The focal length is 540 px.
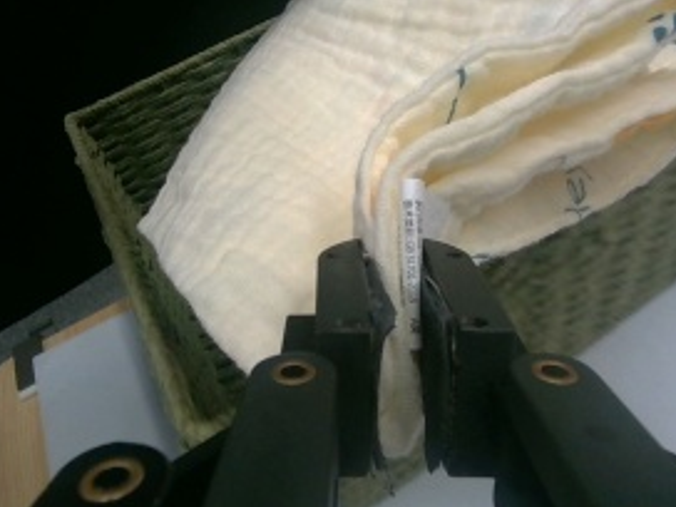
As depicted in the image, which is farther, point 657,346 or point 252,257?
point 657,346

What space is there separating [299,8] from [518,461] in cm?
16.1

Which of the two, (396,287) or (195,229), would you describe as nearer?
(396,287)

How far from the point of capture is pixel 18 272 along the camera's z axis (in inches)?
45.88

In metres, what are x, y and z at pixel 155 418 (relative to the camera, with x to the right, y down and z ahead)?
(-0.103, 0.093, 0.303)

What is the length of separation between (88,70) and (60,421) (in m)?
0.813

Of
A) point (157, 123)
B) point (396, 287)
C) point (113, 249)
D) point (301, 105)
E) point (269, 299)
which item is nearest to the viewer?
point (396, 287)

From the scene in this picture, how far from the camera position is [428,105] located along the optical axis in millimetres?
119

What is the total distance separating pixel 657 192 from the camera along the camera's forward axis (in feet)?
0.703

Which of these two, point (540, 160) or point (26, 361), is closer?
point (540, 160)

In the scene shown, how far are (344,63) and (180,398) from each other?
0.372 feet

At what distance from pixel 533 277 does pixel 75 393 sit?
10.89 inches

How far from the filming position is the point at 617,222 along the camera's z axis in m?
0.211

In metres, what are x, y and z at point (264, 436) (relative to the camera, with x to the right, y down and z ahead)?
(-0.008, 0.020, 0.059)

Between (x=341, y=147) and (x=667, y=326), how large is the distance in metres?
0.218

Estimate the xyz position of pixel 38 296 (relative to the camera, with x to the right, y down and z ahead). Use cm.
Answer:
(-68.1, 9.9, 122.8)

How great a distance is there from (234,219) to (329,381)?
81 millimetres

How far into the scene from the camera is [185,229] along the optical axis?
14.7 cm

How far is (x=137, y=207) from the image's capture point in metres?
0.379

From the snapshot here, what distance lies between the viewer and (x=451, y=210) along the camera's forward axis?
4.81 inches

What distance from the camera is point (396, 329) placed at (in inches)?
3.63

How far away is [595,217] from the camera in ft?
0.654

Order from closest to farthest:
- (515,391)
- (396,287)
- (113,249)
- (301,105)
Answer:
(515,391), (396,287), (301,105), (113,249)
